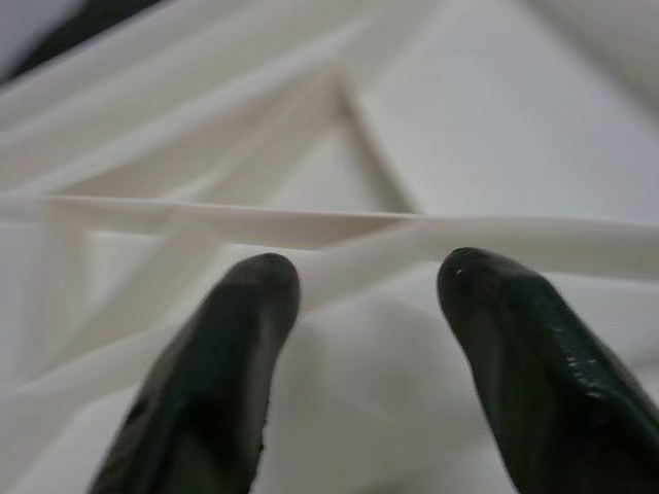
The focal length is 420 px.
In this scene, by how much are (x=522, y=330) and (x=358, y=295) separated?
0.079 meters

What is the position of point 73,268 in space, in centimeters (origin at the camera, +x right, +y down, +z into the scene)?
(-11.9, 1.0, 18.6)

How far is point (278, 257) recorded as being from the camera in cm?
9.8

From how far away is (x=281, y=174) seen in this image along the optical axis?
7.36 inches

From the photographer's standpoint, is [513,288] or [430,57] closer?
[513,288]

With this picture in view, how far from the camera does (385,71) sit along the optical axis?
0.198m

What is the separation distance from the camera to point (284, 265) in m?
0.096

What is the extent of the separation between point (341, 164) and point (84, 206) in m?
0.126

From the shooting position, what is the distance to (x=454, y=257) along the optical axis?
3.81 inches

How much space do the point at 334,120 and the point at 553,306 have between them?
149mm

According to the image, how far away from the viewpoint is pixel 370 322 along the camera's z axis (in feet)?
0.434

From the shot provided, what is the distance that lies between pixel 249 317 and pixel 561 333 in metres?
0.048

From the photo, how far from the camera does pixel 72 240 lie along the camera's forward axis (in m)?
0.195

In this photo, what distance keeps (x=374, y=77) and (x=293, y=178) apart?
0.211ft

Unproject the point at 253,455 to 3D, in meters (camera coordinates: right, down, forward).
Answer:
(-0.014, 0.034, 0.068)

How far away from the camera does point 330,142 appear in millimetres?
188

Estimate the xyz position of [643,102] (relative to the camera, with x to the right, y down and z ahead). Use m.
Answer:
(0.108, -0.051, 0.147)

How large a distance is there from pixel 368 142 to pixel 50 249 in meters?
0.158

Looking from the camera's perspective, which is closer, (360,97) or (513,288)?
(513,288)

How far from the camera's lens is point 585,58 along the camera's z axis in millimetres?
163
